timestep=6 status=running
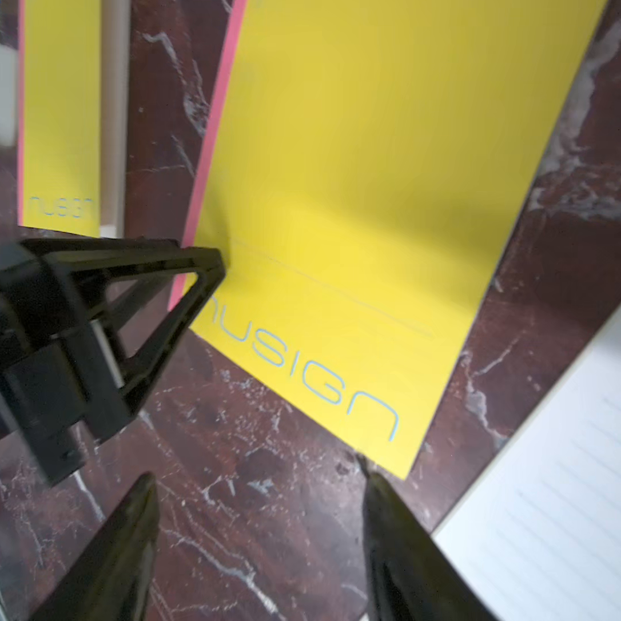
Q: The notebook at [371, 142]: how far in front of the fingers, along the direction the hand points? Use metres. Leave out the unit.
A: 0.100
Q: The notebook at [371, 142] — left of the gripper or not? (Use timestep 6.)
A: No.
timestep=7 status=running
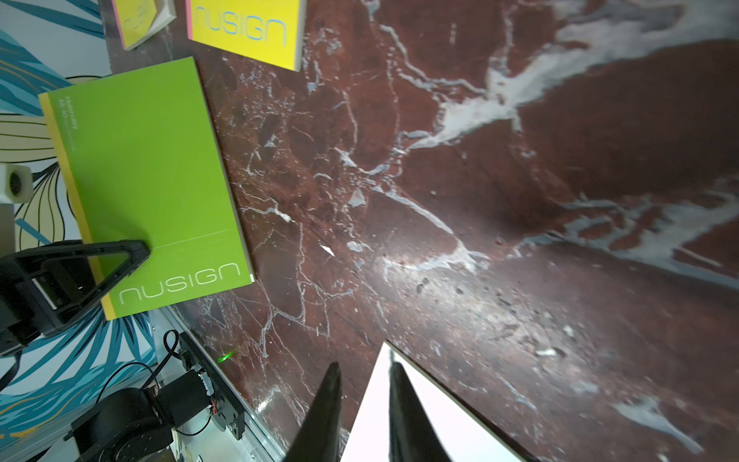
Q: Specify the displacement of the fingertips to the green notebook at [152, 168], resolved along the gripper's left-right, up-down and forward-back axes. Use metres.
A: left by 0.208, then up by 0.024, then forward by 0.186
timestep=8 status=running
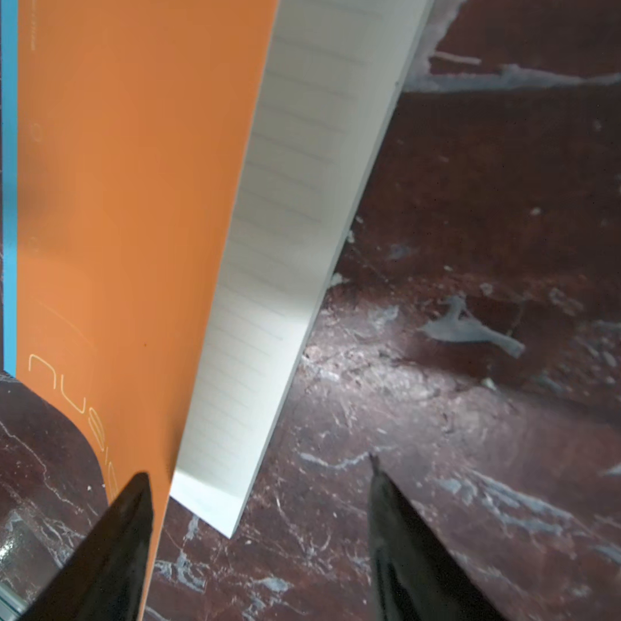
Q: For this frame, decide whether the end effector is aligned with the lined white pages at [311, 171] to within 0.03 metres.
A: No.
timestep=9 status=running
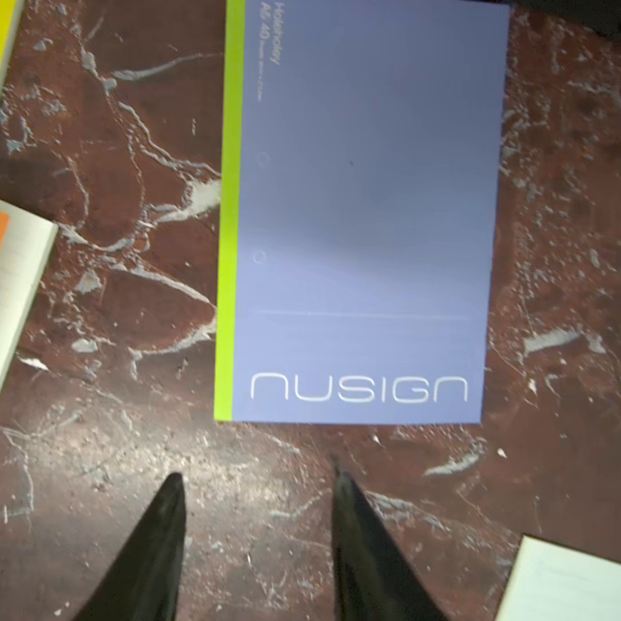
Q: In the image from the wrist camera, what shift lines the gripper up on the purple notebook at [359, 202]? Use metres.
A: right by 0.054, then up by 0.026
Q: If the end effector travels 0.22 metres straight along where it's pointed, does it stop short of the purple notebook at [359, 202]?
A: No.
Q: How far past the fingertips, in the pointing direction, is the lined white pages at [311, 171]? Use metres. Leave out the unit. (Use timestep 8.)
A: 0.055
